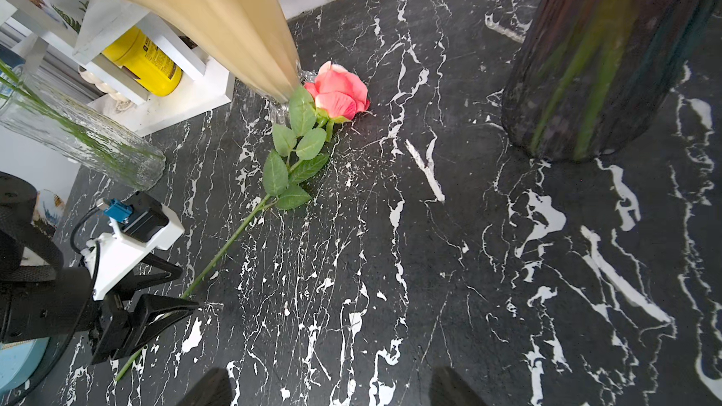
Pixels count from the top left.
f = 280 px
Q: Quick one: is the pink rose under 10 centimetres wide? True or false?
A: True.
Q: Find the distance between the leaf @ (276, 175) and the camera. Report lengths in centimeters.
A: Looks like 35.6 centimetres.
